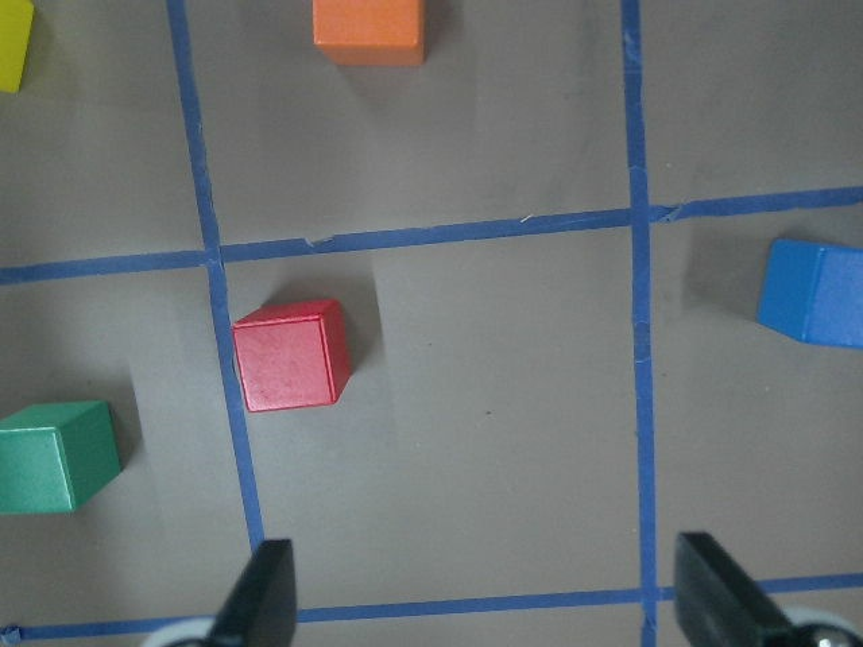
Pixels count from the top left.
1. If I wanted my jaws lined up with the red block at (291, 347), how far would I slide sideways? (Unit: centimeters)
8.6cm to the left.
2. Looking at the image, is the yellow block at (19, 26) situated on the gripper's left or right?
Left.
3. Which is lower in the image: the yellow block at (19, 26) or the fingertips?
The fingertips.
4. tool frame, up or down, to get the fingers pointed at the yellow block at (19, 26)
Up.
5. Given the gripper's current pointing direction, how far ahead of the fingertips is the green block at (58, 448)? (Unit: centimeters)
17.5cm.
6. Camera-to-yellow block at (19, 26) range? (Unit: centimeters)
33.2cm.
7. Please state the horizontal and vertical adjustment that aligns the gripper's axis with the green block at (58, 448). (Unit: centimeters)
21.5cm to the left, 2.9cm down.
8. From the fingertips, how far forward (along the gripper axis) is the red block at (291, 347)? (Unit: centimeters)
16.7cm.
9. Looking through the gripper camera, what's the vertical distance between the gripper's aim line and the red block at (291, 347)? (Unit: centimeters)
2.7cm up.
